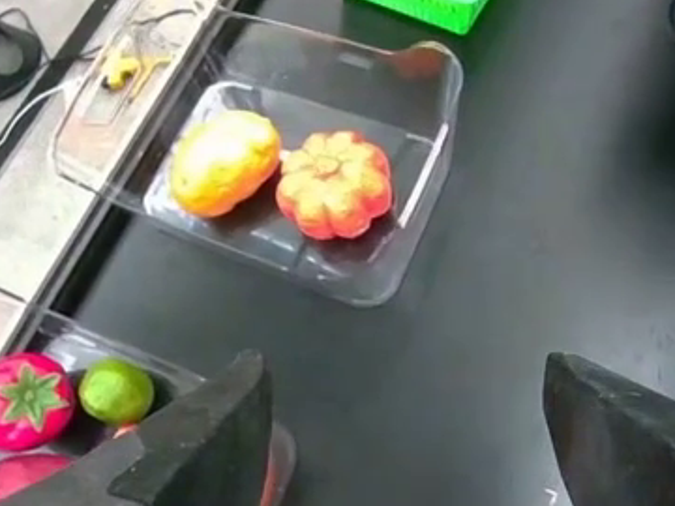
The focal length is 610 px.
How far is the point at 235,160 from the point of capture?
1.469 feet

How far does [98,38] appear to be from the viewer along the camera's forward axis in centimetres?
178.6

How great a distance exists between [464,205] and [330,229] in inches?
4.18

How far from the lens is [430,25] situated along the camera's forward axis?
0.521 meters

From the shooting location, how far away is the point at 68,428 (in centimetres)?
46.2

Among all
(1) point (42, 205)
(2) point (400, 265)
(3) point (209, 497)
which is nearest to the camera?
(3) point (209, 497)

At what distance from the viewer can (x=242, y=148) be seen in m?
0.450

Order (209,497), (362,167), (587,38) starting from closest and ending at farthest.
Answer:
(209,497)
(362,167)
(587,38)

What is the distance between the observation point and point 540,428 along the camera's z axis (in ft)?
1.292

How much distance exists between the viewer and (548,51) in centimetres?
49.0

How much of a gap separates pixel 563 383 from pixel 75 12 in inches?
81.25

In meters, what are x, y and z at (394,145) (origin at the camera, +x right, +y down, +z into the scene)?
(0.046, -0.086, 0.487)

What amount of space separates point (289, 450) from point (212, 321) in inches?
4.58

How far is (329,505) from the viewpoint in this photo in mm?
406

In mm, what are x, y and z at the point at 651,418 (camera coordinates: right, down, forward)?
(40, 21, 76)

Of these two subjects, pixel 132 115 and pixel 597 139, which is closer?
pixel 597 139

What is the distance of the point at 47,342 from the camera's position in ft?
1.600

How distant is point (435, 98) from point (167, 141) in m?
0.234

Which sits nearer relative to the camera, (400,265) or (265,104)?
(400,265)

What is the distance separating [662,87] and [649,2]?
3.17 inches

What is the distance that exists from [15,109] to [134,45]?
4.999ft

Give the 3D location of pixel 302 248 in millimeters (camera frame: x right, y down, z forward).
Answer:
(-27, -3, 473)

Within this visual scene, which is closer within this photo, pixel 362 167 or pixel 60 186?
pixel 362 167
